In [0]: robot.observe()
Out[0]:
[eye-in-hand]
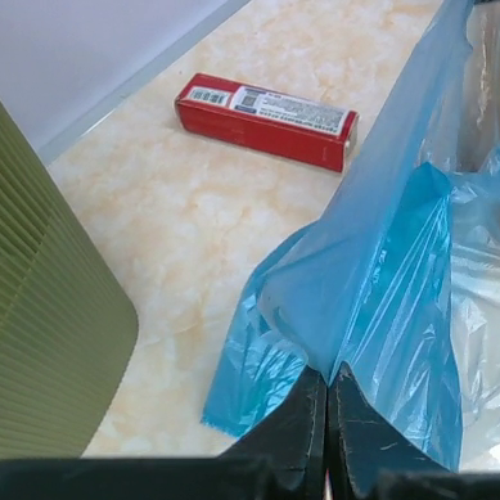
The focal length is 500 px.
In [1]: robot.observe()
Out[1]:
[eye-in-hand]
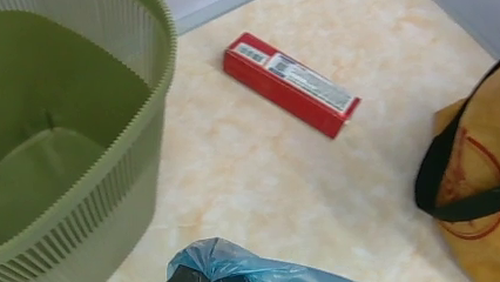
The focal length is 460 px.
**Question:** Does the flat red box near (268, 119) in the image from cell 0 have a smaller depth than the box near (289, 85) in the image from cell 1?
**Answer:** Yes

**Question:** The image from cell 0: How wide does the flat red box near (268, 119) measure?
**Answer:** Around 6.1 centimetres

